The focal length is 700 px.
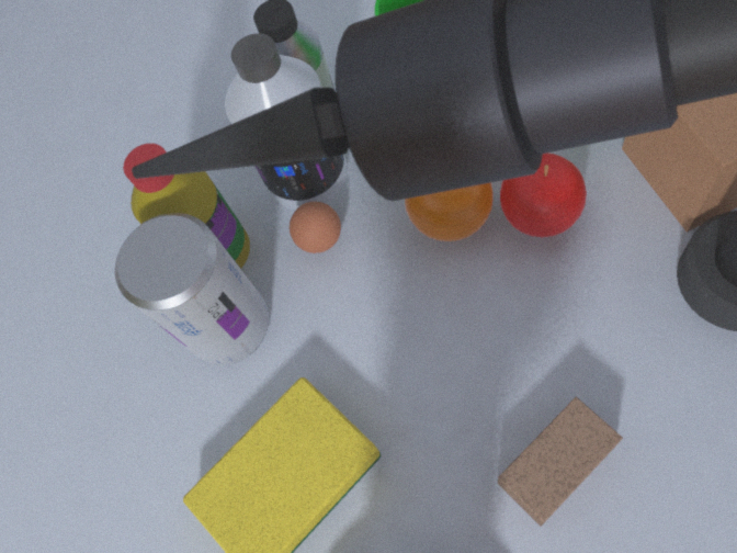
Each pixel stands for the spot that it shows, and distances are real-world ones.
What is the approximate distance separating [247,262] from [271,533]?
0.211m

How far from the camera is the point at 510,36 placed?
239mm

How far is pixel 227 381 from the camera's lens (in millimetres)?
519

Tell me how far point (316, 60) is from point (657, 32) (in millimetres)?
350

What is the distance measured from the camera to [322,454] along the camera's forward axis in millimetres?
459

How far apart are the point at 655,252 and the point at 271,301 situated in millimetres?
287

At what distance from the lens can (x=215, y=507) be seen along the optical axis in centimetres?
45.6

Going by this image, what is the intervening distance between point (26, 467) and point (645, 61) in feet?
1.626

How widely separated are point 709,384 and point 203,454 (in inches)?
13.78

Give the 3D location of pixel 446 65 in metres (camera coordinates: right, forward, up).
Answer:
(0.027, 0.241, 0.073)

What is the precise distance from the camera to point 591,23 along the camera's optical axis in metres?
0.227

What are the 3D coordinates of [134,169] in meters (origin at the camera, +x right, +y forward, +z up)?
(-0.107, 0.319, 0.049)

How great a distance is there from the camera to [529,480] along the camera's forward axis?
1.411 ft

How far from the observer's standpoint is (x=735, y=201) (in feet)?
1.633

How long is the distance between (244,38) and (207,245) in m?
0.140

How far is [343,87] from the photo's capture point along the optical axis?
258mm

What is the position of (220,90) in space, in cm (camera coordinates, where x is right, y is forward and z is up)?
(-13.4, 63.4, 16.8)

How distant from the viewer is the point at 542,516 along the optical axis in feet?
1.380
